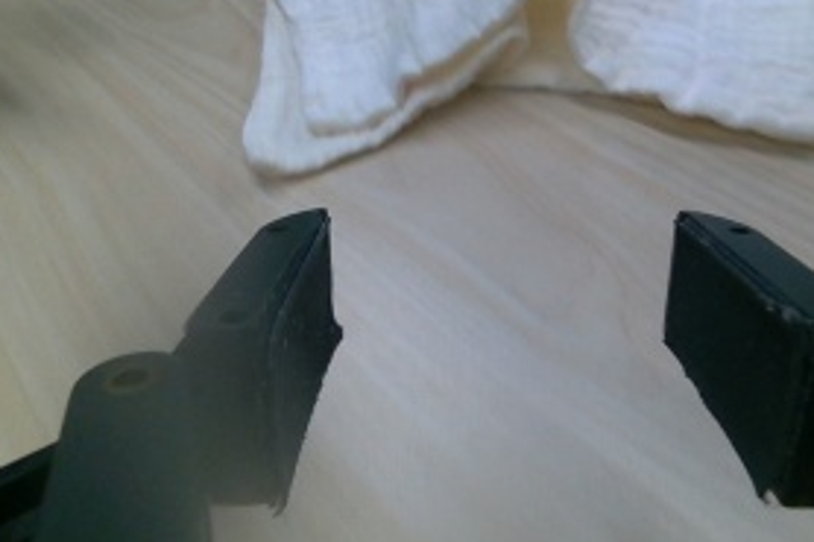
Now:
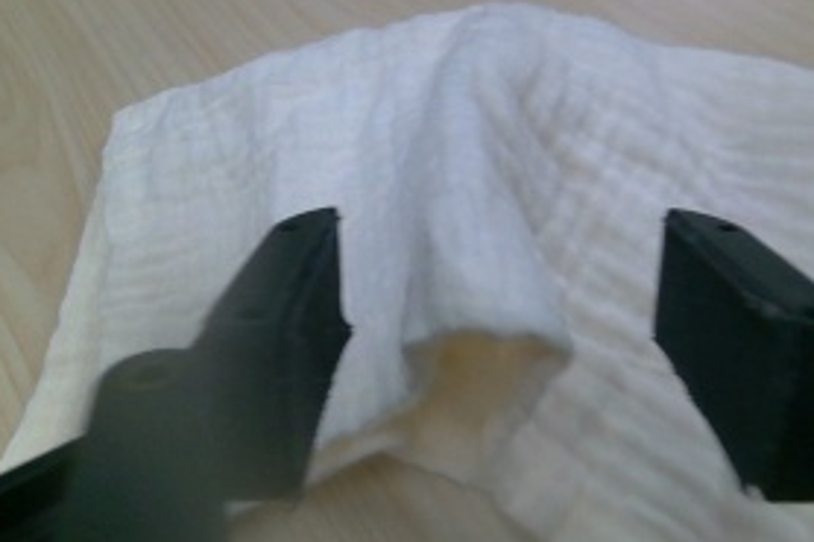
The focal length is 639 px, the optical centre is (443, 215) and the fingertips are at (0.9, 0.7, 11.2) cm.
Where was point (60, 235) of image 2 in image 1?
[242, 39]
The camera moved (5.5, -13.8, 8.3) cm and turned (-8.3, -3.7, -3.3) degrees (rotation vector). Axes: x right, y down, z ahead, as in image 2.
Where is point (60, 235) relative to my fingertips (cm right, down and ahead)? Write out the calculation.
Match in image 1: (242, 39)
Lens distortion: small
Without the rotation = (242, 39) rotated by (8.3, 3.7, 3.3) degrees = (291, -72)
Disparity in y = -72 - 235 = -307 px
Pixels from centre = -72 - 215 = -287 px
Depth = (focal length * move down - pixels from centre * move ahead) / disparity = (639 * (-13.8) - (-287) * 8.3) / (-307) = (-8818.2 - (-2382.1)) / (-307) = -6436.1 / (-307) = 21.0 cm
Right of the camera = (x - centre x) * depth / focal length = (60 - 443) * 21.0 / 639 = -12.6 cm
Down from the camera = (y - centre y) * depth / focal length = (235 - 215) * 21.0 / 639 = 0.7 cm
From the fingertips = (right, down, depth) - fingertips = (-12.6, 0.7, 21.0) - (0.9, 0.7, 11.2) = (-13.5, 0.0, 9.8) cm
Between the fingers? no
